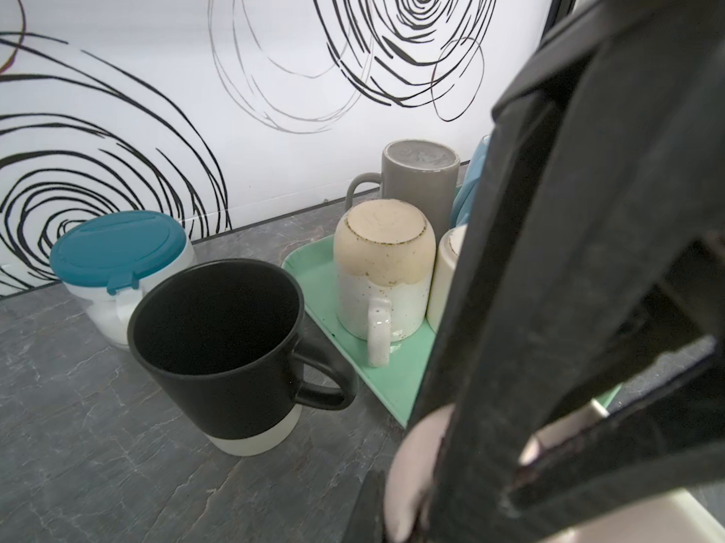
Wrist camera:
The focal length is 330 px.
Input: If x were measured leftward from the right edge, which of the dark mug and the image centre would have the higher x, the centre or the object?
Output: The object
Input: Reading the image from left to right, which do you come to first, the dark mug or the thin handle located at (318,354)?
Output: The dark mug
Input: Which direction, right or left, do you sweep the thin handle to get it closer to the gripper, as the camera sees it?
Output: Right
